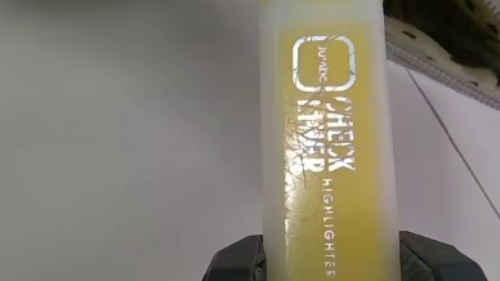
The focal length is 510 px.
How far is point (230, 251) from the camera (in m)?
0.086
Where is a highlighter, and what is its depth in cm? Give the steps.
Position in the image: (330, 163)
Opposite edges: (263, 159), (392, 153)
Span in the image = √((392 − 263)² + (159 − 153)²) = 129 px
True span ≈ 2.3 cm
Distance from the camera = focal length × true span ÷ span in the image = 510 × 2.3 ÷ 129 = 9.1 cm
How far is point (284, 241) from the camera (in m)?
0.090
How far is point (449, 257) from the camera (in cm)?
8.1
